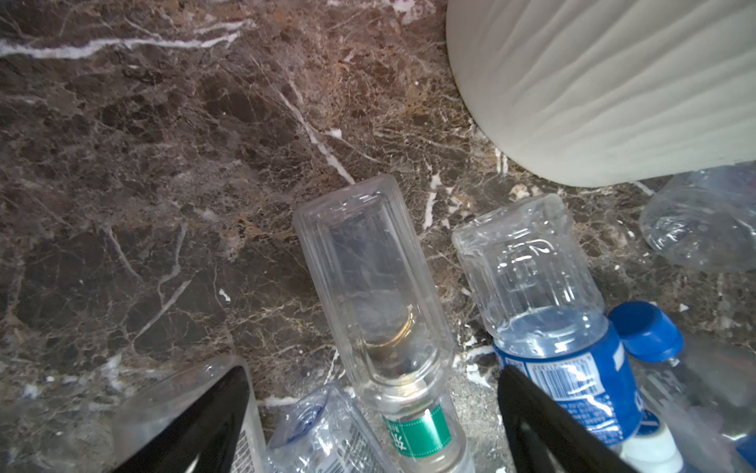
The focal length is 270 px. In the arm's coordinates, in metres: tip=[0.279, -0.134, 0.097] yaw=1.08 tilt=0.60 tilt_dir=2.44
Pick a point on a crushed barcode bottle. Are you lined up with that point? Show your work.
Crushed barcode bottle: pixel (539, 301)
Where the gripper would land, going straight down: (357, 348)
Gap right in the picture ~ 0.095 m
Gap up in the picture ~ 0.020 m
Picture right, in the arm's axes = (cos(yaw), sin(yaw)) = (cos(1.08), sin(1.08)) = (0.471, 0.882)
Picture up, in the arm's axes = (-sin(yaw), cos(yaw)) = (-0.882, 0.471)
Move = gap right * picture right + gap up * picture up = 0.095 * (0.471, 0.882) + 0.020 * (-0.882, 0.471) = (0.027, 0.093) m
Goal = tip + move = (0.279, -0.134) + (0.027, 0.093) = (0.306, -0.041) m
Distance to move = sqrt(0.027**2 + 0.093**2) = 0.097 m
Lined up (within 0.02 m)? 0.097 >= 0.02, so no
